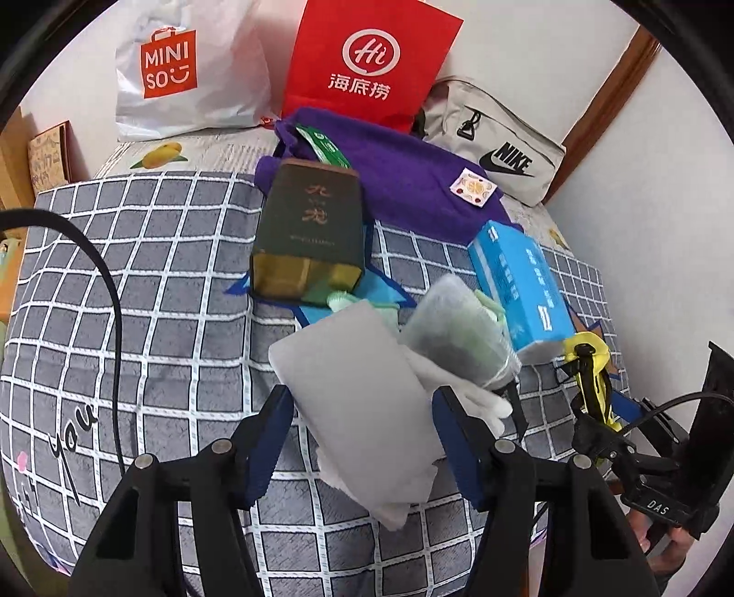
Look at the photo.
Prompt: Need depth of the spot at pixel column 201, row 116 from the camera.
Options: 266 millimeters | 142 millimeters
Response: 266 millimeters

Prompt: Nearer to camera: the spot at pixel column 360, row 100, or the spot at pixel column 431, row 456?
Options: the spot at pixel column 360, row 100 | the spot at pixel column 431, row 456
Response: the spot at pixel column 431, row 456

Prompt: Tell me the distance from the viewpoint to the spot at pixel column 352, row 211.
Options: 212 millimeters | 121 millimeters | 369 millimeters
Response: 212 millimeters

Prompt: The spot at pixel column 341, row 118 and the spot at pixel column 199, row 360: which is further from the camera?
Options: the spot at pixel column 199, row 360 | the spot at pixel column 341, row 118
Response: the spot at pixel column 341, row 118

